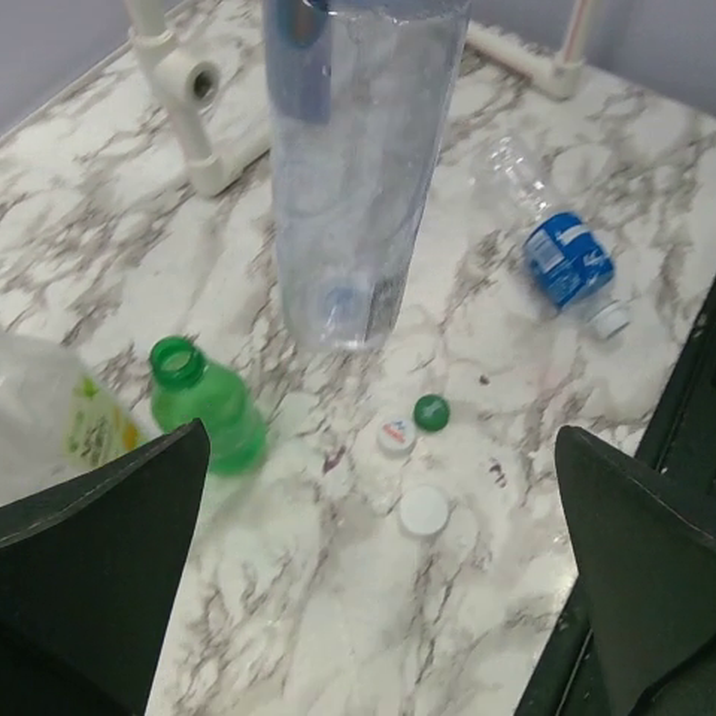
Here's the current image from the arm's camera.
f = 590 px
Cutting a taut straight cable from the camera to each object, which object, the white cap at (424,506) or the bottle at (361,70), gets the shorter cable?
The bottle.
With equal real widths, which would appear narrower in the image: the bottle at (361,70) or the white cap at (424,506)?
The white cap.
Reading the image from its top edge downward, does the bottle at (361,70) come after the white cap at (424,506)?
No.
